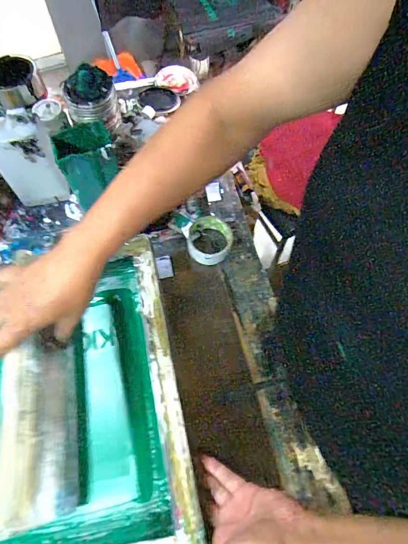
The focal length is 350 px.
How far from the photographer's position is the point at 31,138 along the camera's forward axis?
525 mm

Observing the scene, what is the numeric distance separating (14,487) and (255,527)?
24.2 cm

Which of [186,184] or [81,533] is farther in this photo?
[81,533]

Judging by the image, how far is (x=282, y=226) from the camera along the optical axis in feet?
3.153

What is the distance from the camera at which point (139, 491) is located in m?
0.490

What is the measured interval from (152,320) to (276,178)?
2.007 feet

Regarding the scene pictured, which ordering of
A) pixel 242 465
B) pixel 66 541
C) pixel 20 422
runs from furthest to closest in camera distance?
pixel 242 465
pixel 66 541
pixel 20 422

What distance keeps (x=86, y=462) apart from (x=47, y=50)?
244.8cm

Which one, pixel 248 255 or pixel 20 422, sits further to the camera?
pixel 248 255

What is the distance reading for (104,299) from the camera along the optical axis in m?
0.572

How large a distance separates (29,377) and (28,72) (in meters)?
0.626

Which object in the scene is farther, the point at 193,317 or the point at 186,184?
the point at 193,317

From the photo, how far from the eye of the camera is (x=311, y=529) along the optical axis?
39.8cm

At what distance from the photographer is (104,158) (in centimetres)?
55.6

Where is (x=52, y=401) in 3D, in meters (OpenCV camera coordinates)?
(-0.166, 0.137, 0.394)

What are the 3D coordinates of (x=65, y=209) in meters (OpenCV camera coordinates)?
(-0.286, -0.132, 0.686)

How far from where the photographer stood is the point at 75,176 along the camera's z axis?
1.835ft

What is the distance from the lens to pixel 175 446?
46.4 centimetres

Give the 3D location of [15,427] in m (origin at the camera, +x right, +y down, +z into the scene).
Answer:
(-0.178, 0.143, 0.342)

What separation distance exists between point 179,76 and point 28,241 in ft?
1.845

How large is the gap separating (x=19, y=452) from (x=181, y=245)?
1.435ft

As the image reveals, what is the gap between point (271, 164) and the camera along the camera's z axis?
93.6cm

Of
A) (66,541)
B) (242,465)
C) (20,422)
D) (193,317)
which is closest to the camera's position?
(20,422)
